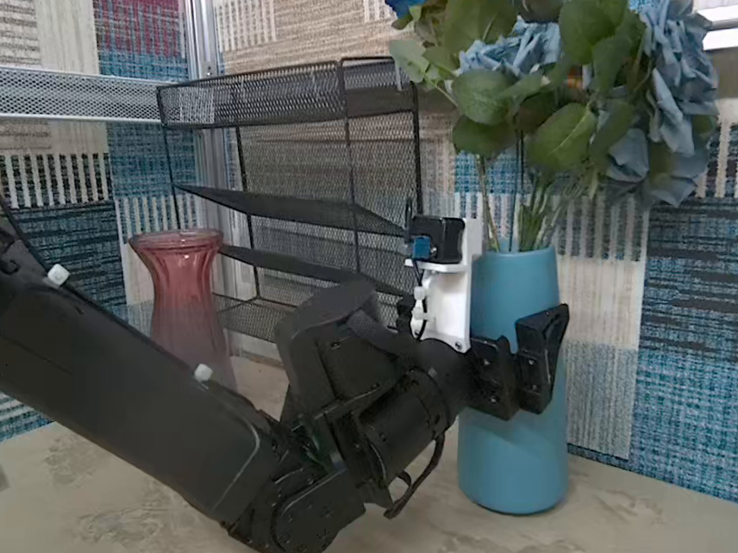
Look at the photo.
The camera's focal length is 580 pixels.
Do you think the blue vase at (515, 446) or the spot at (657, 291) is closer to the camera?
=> the blue vase at (515, 446)
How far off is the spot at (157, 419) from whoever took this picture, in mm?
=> 315 mm
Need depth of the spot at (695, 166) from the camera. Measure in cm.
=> 44.4 cm
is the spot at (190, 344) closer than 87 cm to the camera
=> yep
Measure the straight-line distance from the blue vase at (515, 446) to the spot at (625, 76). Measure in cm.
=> 27.9 cm
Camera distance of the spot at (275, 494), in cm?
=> 34.6 cm
